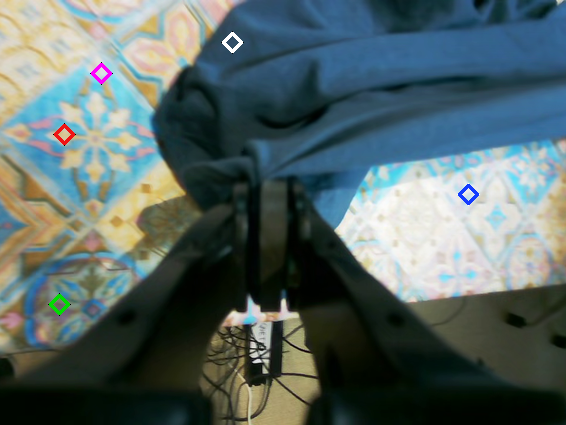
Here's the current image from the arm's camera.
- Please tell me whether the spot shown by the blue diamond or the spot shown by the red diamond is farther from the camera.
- The spot shown by the blue diamond
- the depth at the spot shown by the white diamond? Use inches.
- 9.6 inches
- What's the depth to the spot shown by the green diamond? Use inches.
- 8.9 inches
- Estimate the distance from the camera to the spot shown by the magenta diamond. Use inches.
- 9.2 inches
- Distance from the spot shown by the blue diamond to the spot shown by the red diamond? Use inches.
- 15.9 inches
